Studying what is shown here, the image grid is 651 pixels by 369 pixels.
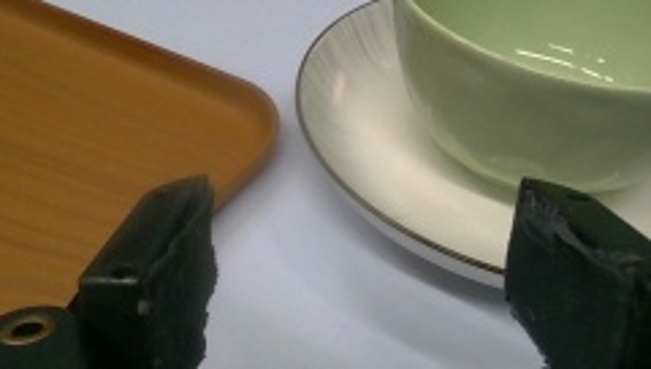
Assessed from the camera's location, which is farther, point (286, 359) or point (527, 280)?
point (286, 359)

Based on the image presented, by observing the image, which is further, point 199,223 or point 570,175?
point 570,175

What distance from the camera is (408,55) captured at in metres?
0.196

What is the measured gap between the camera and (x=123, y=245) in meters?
0.075

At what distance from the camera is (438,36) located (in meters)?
0.172

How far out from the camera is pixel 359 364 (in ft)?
0.575

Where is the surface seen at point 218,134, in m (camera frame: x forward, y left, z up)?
(0.245, 0.045, 0.021)

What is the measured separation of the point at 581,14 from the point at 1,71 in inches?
10.30

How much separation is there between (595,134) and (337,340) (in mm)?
95

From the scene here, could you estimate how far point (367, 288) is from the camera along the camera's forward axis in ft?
0.641

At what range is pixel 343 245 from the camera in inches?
8.20

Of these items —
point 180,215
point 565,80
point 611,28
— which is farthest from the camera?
point 611,28

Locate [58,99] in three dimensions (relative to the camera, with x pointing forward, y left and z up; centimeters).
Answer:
(26.1, 12.1, 3.8)

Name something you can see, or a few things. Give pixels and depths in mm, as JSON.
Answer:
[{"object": "plate", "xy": [381, 161], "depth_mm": 230}, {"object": "bowl", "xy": [584, 61], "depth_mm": 247}]

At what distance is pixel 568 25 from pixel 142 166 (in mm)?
183

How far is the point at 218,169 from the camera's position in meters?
0.230

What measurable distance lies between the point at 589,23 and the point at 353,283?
14.7cm

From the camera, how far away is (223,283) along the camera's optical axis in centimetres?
19.6
